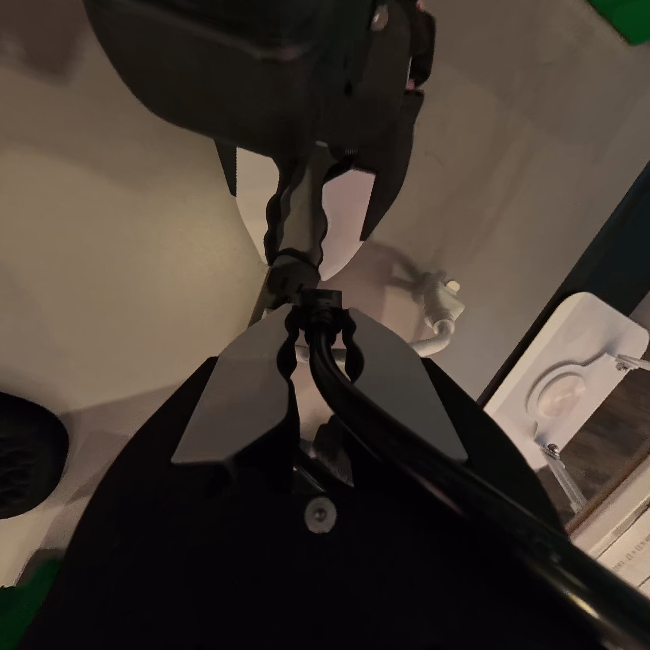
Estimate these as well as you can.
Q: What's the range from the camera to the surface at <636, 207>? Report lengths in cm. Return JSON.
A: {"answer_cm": 26.9}
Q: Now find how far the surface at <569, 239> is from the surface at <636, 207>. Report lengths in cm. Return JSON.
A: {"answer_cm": 7.3}
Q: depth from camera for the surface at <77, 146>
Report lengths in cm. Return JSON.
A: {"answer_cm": 17.7}
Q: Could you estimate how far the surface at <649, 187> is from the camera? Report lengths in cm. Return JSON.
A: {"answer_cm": 26.4}
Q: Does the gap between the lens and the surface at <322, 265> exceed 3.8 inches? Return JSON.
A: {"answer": true}
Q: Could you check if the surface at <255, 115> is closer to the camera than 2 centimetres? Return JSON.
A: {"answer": false}
